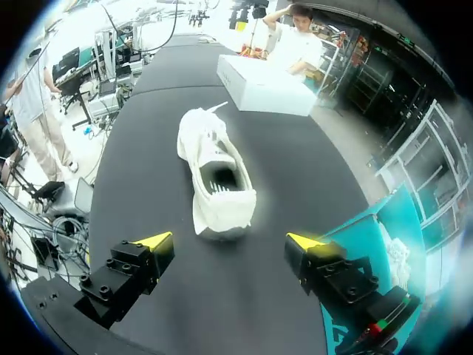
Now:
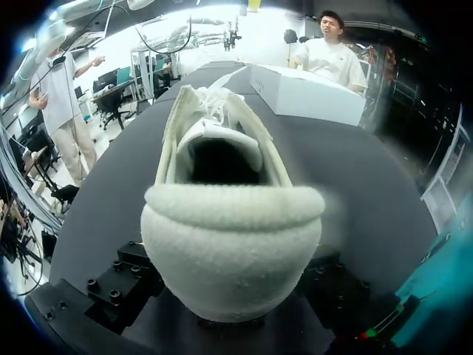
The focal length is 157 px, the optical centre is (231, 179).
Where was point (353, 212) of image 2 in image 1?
[291, 187]
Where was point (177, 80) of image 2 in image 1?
[137, 55]
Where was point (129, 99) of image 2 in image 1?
[88, 77]
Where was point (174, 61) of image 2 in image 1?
[136, 36]
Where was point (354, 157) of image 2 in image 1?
[298, 147]
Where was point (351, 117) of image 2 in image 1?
[302, 110]
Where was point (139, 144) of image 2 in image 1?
[137, 143]
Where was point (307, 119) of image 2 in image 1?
[265, 114]
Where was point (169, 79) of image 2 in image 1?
[129, 54]
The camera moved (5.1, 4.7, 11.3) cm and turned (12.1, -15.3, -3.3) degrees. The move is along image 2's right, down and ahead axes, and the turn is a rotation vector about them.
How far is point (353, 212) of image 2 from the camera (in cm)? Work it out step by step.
In image 1: (291, 187)
Lens distortion: too large to triangulate
Estimated depth ≈ 14.9 cm
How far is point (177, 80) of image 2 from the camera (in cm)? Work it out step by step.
In image 1: (137, 55)
Lens distortion: too large to triangulate
Estimated depth ≈ 269.3 cm
